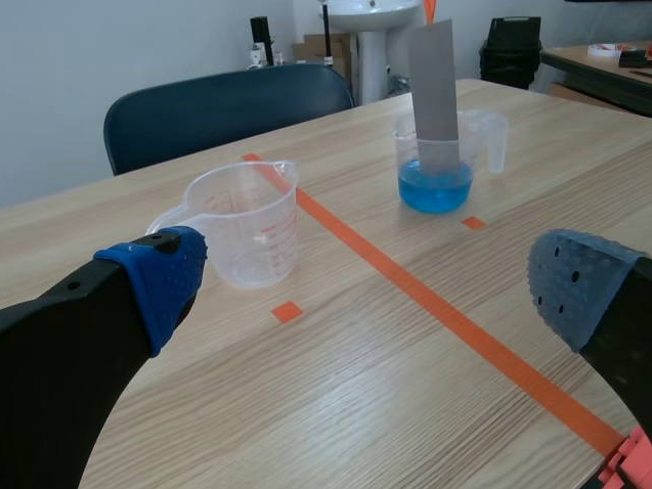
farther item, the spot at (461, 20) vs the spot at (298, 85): the spot at (461, 20)
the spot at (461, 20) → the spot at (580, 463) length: 279.9 centimeters
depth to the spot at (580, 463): 21.6 centimeters
